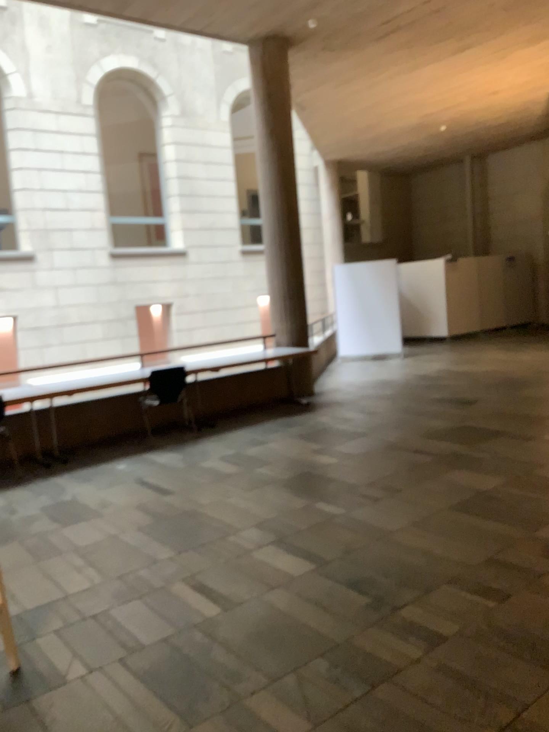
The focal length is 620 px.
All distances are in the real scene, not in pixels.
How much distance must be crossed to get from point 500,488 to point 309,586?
1.81m

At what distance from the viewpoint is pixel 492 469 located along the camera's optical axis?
4676 mm

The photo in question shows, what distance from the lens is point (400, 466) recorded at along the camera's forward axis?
16.3 ft

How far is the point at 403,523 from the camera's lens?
12.6 feet

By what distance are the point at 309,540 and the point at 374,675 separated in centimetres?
135

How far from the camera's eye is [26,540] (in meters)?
4.07

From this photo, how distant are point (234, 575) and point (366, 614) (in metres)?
0.82

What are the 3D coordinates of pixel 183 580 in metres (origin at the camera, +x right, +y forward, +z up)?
(-0.50, 3.32, -1.16)

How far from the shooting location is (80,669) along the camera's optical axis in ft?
8.47

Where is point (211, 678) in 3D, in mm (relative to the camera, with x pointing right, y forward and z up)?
(-252, 2434, -1237)

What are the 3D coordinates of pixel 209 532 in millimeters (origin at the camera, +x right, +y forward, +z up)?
(-430, 3975, -1081)

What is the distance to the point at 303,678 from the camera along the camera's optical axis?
2381 mm

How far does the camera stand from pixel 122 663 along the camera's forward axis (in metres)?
2.59

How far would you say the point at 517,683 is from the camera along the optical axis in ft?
7.39

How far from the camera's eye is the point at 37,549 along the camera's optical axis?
392 cm
